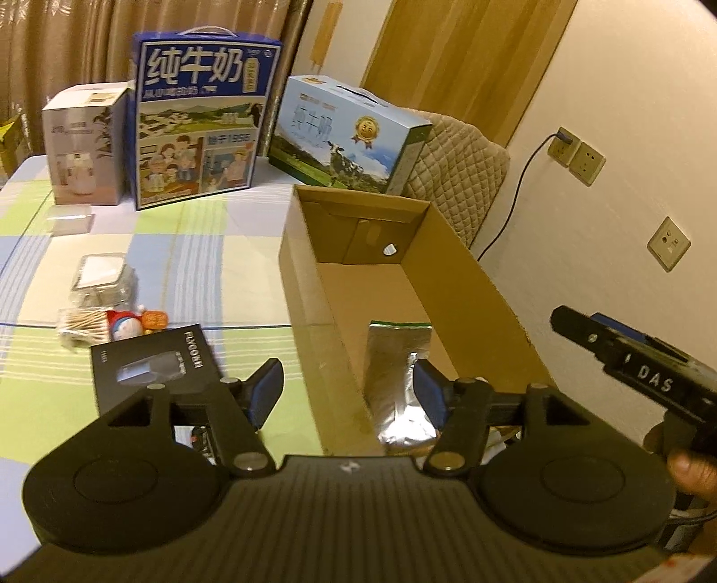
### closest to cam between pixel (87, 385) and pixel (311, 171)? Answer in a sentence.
Out of pixel (87, 385) and pixel (311, 171), closest to the camera is pixel (87, 385).

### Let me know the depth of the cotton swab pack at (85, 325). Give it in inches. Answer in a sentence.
The camera is separated from the cotton swab pack at (85, 325) by 11.2 inches.

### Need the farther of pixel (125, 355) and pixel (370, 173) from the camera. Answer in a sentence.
In terms of distance to the camera, between pixel (125, 355) and pixel (370, 173) the larger belongs to pixel (370, 173).

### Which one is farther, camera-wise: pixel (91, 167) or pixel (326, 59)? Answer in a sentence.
Comparing how far pixel (91, 167) and pixel (326, 59) are from the camera, the farther is pixel (326, 59).

